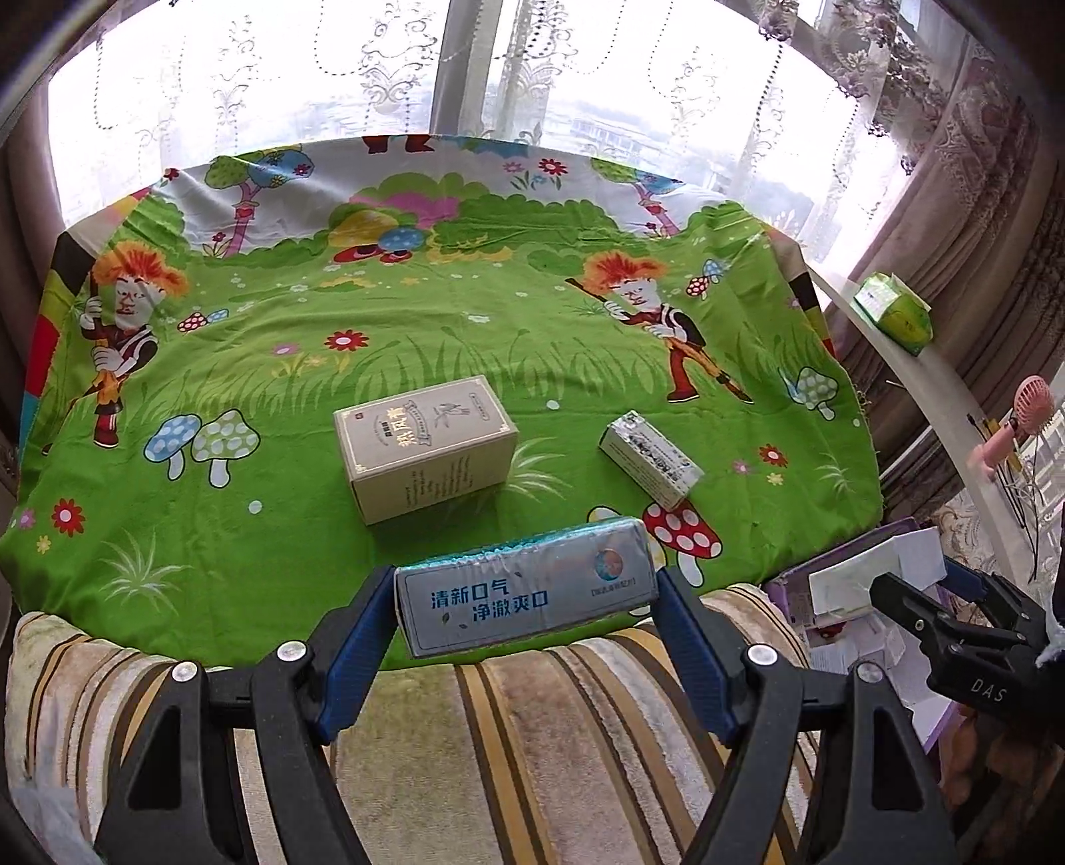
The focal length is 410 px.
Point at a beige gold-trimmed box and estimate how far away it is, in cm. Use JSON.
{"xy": [419, 448], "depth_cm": 21.2}
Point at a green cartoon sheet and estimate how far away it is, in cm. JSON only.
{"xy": [253, 295], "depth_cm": 35.7}
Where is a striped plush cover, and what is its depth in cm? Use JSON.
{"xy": [578, 755], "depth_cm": 11.9}
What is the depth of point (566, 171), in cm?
51.4
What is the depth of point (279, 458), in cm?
24.8
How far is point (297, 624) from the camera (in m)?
0.188
